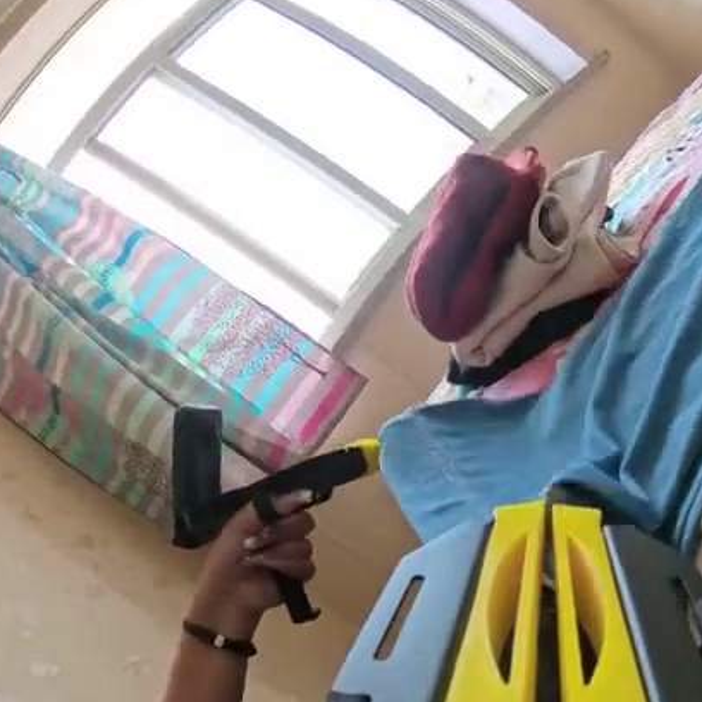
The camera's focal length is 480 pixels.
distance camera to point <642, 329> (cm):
34.3
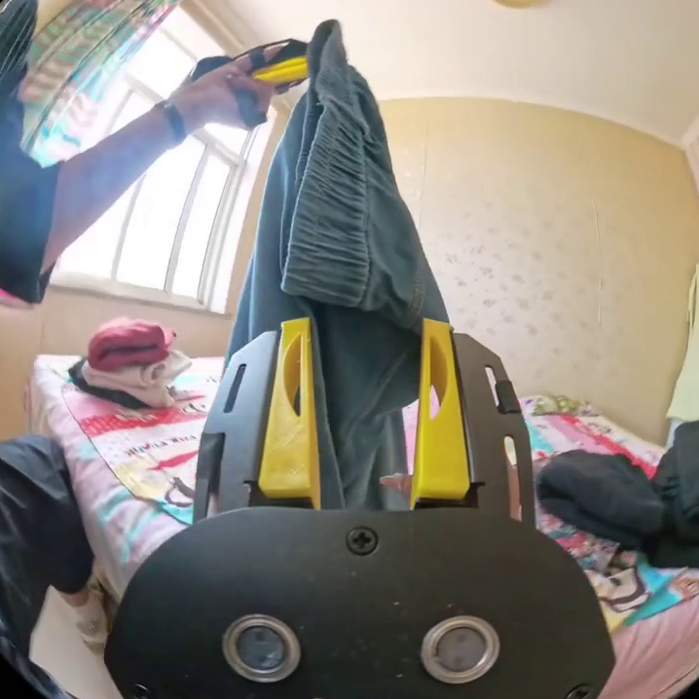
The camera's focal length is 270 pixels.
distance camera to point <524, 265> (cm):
162.8
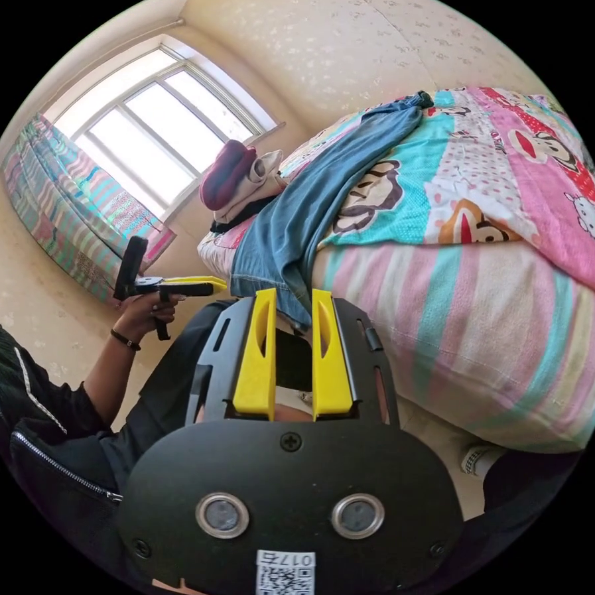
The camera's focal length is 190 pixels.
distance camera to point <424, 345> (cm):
13.1
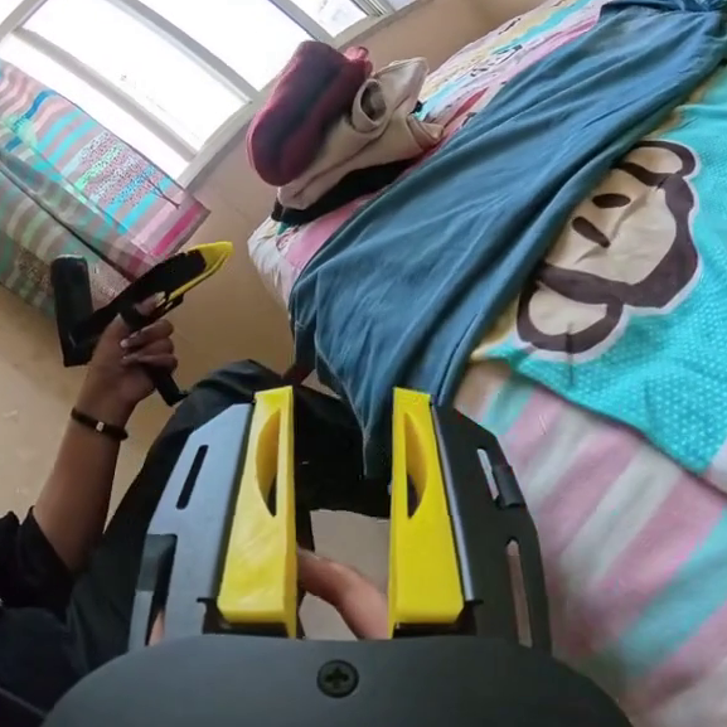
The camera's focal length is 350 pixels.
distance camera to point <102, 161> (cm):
97.6
